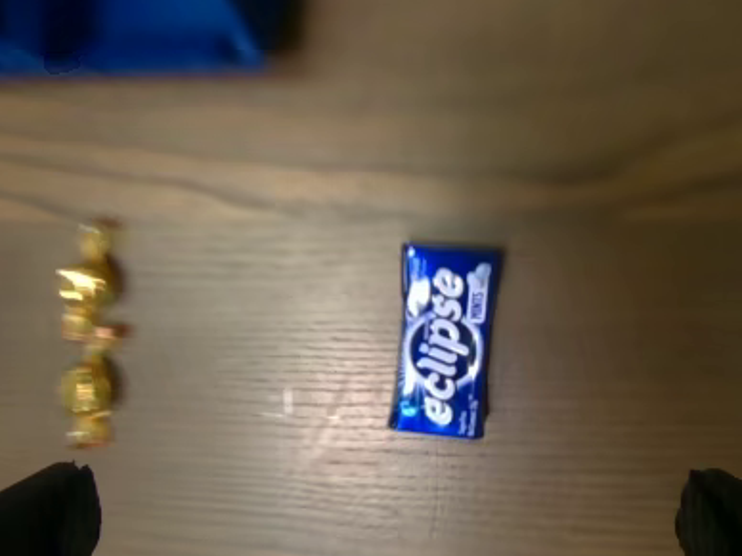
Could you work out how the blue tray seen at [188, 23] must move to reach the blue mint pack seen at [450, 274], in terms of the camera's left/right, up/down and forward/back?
Right 111 millimetres, down 108 millimetres, back 22 millimetres.
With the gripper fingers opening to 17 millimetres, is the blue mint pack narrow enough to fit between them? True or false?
False.
